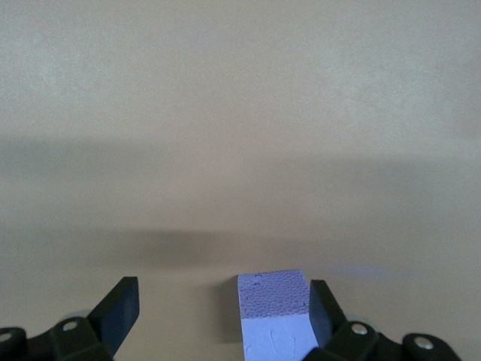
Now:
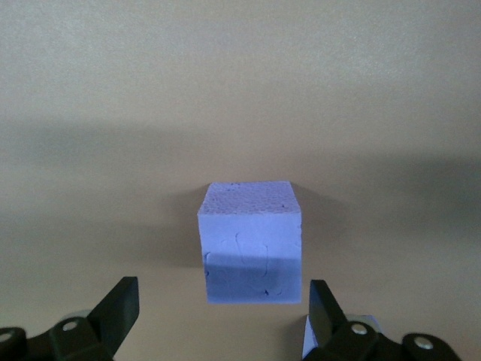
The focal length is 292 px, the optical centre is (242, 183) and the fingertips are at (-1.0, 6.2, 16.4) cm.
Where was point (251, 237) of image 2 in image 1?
[282, 332]
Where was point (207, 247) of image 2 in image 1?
[248, 342]
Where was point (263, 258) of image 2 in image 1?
[291, 347]
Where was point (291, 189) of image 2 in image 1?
[305, 282]
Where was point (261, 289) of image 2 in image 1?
out of view
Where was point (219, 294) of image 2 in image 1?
out of view
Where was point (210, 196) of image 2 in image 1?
[243, 294]
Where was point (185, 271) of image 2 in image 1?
[225, 347]
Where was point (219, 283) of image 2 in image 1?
out of view
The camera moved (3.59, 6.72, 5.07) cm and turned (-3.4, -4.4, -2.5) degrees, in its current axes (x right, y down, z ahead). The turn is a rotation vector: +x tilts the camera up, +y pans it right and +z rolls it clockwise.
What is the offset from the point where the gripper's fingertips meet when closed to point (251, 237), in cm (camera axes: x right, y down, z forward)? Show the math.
In image 1: (282, 332)
Lens distortion: small
Corrected for the turn = (282, 332) rotated by (3.4, 4.4, 2.5) degrees = (298, 315)
Shift in y = 315 - 237 = 78 px
Pixels from centre = 315 - 183 = 132 px
Depth = (focal length · move down - pixels from centre · move ahead) / shift = (292 · 6.72 - 132 · 5.07) / 78 = (1962.24 - 669.24) / 78 = 1293 / 78 = 16.6 cm
Right of the camera = (x - centre x) · depth / focal length = (251 - 242) · 16.6 / 292 = 0.5 cm
Down from the camera = (y - centre y) · depth / focal length = (237 - 183) · 16.6 / 292 = 3.1 cm
From the fingertips = (right, down, depth) - fingertips = (0.5, 3.1, 16.6) - (-1.0, 6.2, 16.4) = (1.5, -3.1, 0.2) cm
Between the fingers? no
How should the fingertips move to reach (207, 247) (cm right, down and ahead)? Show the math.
In image 1: (248, 342)
Lens distortion: small
Corrected for the turn = (248, 342) rotated by (3.4, 4.4, 2.5) degrees = (264, 321)
Shift in y = 321 - 247 = 74 px
Pixels from centre = 321 - 183 = 138 px
Depth = (focal length · move down - pixels from centre · move ahead) / shift = (292 · 6.72 - 138 · 5.07) / 74 = (1962.24 - 699.66) / 74 = 1262.58 / 74 = 17.1 cm
Right of the camera = (x - centre x) · depth / focal length = (207 - 242) · 17.1 / 292 = -2.0 cm
Down from the camera = (y - centre y) · depth / focal length = (247 - 183) · 17.1 / 292 = 3.7 cm
From the fingertips = (right, down, depth) - fingertips = (-2.0, 3.7, 17.1) - (-1.0, 6.2, 16.4) = (-1.0, -2.5, 0.7) cm
Between the fingers? no
